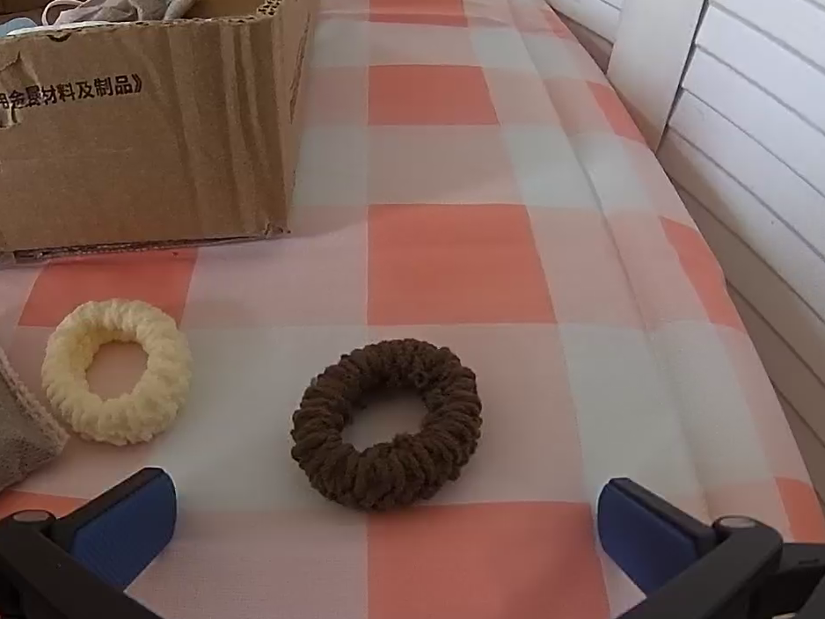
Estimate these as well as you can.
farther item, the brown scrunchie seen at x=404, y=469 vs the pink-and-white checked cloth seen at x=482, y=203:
The pink-and-white checked cloth.
